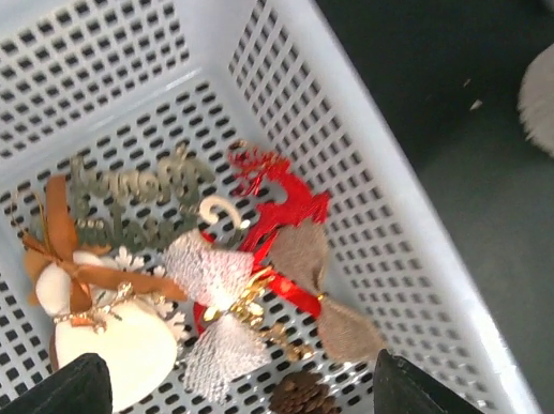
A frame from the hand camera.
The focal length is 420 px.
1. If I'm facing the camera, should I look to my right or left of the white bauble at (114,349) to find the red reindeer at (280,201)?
left
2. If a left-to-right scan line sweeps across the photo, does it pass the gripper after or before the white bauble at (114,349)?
after
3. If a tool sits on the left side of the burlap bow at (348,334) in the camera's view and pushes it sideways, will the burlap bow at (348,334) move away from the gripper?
yes
